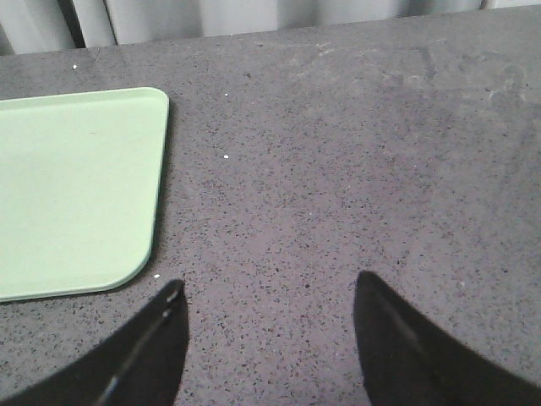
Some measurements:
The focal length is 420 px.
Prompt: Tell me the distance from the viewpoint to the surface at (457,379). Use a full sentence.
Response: The distance from the camera to the surface at (457,379) is 66 millimeters.

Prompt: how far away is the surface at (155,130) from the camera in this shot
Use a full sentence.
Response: The z-distance from the camera to the surface at (155,130) is 448 millimeters.

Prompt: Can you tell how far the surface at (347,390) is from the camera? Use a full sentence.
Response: Along the camera's viewing axis, the surface at (347,390) is 264 millimeters out.

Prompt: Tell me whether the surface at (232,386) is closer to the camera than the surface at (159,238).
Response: yes

